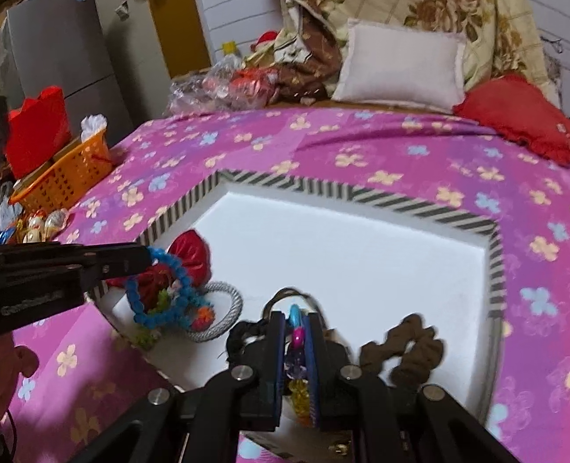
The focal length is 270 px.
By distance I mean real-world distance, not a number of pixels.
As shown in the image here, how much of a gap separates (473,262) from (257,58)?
1018 millimetres

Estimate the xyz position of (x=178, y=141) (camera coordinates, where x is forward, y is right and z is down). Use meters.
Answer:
(0.626, -0.273, -0.235)

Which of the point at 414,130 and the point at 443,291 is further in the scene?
the point at 414,130

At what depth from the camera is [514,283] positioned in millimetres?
171

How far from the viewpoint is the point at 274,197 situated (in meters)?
0.31

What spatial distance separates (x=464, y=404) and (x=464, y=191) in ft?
0.83

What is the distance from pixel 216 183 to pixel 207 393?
30.1 centimetres

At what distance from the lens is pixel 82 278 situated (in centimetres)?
9.2

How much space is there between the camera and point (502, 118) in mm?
404

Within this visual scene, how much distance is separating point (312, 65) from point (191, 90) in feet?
1.44

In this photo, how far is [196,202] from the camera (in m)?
0.32

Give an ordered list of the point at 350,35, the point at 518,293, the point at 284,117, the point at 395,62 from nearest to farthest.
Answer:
the point at 518,293, the point at 284,117, the point at 395,62, the point at 350,35

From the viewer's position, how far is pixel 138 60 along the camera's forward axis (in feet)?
4.16

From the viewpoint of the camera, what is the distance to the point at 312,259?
0.24 m

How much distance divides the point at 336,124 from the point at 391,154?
0.15 meters

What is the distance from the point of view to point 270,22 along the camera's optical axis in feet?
2.87

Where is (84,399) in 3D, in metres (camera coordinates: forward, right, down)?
(0.155, -0.184, 0.147)

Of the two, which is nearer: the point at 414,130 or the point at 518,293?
the point at 518,293

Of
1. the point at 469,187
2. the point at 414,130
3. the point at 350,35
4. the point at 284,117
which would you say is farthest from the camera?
the point at 350,35

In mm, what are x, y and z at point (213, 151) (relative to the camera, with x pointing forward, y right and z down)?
(501, -141, -160)

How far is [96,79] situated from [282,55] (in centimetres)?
100.7

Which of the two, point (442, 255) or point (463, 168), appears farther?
point (463, 168)

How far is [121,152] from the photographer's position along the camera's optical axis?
65.1 cm
